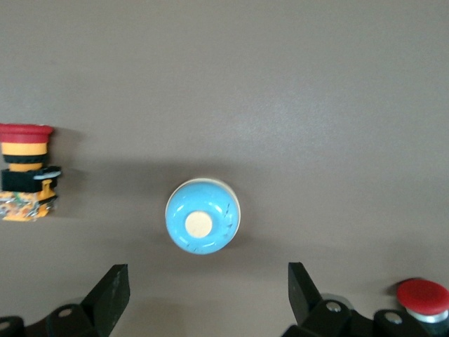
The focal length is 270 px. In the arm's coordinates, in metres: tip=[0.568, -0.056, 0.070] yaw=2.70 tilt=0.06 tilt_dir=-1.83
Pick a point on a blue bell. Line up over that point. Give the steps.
Blue bell: pixel (203, 215)
Spot straight below the gripper: (212, 244)
Offset right in the picture ≈ -0.005 m
Offset up in the picture ≈ 0.024 m
Picture right, in the arm's axes = (cos(yaw), sin(yaw)) = (cos(2.70), sin(2.70)) = (-0.904, 0.427)
Picture up, in the arm's axes = (-sin(yaw), cos(yaw)) = (-0.427, -0.904)
Move = offset right × picture right + offset up × picture up = -0.005 × (-0.904, 0.427) + 0.024 × (-0.427, -0.904) = (-0.006, -0.024) m
Goal = tip + move = (0.568, -0.056) + (-0.006, -0.024) = (0.562, -0.080) m
Distance to move = √((-0.006)² + (-0.024)²) = 0.025 m
Lined up to begin with (within 0.02 m)? 0.025 ≥ 0.02, so no
